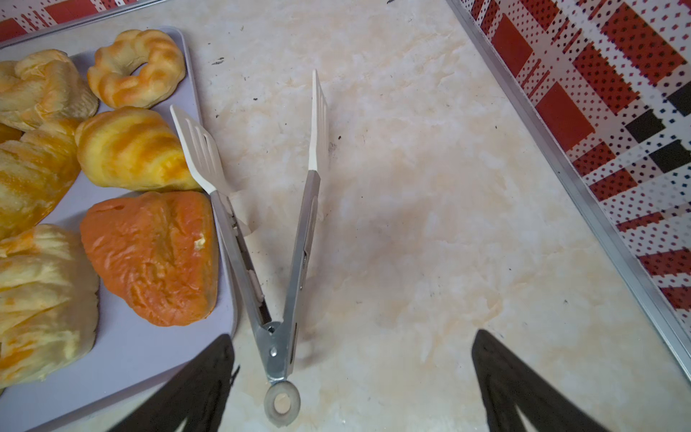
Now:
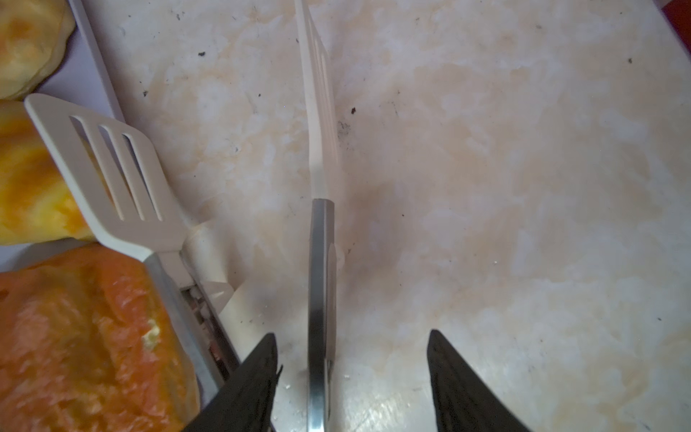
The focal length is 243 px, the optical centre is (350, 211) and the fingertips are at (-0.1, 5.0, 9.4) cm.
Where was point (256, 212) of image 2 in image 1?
[272, 187]
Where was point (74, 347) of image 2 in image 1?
[159, 236]
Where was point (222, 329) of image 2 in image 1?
[244, 243]
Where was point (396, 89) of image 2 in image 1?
[365, 128]
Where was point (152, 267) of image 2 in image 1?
[214, 197]
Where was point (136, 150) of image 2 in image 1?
[209, 144]
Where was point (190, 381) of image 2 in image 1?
[214, 279]
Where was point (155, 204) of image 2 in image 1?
[216, 172]
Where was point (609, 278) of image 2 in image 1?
[481, 243]
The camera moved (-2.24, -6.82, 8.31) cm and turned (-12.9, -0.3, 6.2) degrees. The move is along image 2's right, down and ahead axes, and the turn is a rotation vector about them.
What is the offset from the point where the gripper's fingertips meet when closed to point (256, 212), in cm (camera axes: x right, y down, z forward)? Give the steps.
Same point in image 1: (272, 187)
Lens distortion: small
With the camera's turn undone = (272, 187) rotated by (12.9, 0.3, -6.2) degrees = (265, 139)
Shift in y = 139 - 212 = -73 px
Pixels from centre = 139 - 211 = -72 px
Depth = (focal length * move down - pixels from centre * move ahead) / shift = (243 * (-6.82) - (-72) * 8.31) / (-73) = (-1657.26 - (-598.32)) / (-73) = -1058.94 / (-73) = 14.5 cm
Right of the camera = (x - centre x) * depth / focal length = (256 - 350) * 14.5 / 243 = -5.6 cm
Down from the camera = (y - centre y) * depth / focal length = (212 - 211) * 14.5 / 243 = 0.1 cm
Offset = (right, down, depth) - fingertips = (-5.6, 0.1, 14.5) - (-0.1, 5.0, 9.4) = (-5.5, -4.9, 5.1) cm
Between the fingers? no
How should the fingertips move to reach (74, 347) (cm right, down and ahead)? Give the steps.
Same point in image 1: (159, 236)
Lens distortion: small
With the camera's turn undone = (159, 236) rotated by (12.9, 0.3, -6.2) degrees = (163, 201)
Shift in y = 201 - 347 = -146 px
Pixels from centre = 201 - 211 = -10 px
Depth = (focal length * move down - pixels from centre * move ahead) / shift = (243 * (-6.82) - (-10) * 8.31) / (-146) = (-1657.26 - (-83.1)) / (-146) = -1574.16 / (-146) = 10.8 cm
Right of the camera ~ -12.3 cm
Down from the camera ~ 5.7 cm
Offset = (right, down, depth) - fingertips = (-12.3, 5.7, 10.8) - (-0.1, 5.0, 9.4) = (-12.2, 0.7, 1.4) cm
Between the fingers? no
